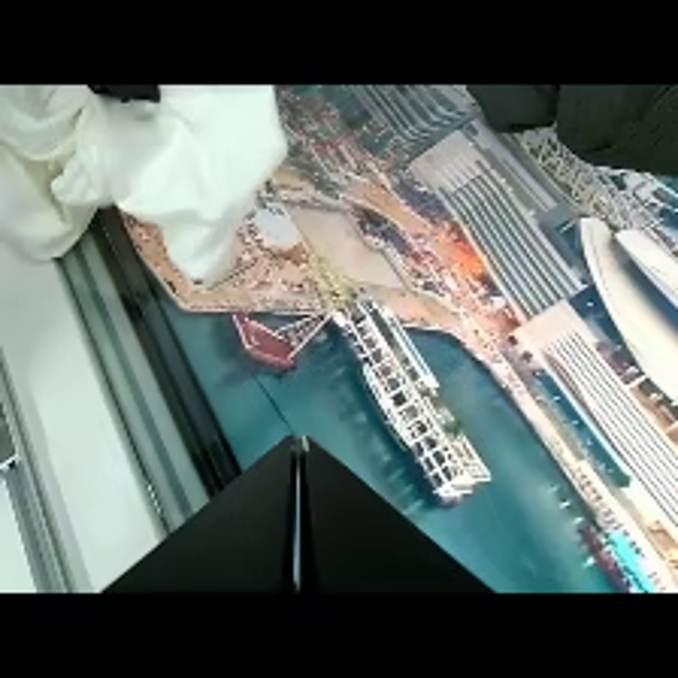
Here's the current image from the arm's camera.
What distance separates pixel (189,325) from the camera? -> 57.6 cm
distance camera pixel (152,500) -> 52.6 cm
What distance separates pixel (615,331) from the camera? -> 43.8 cm
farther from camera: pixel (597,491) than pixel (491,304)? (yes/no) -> no
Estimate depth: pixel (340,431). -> 48.0 cm
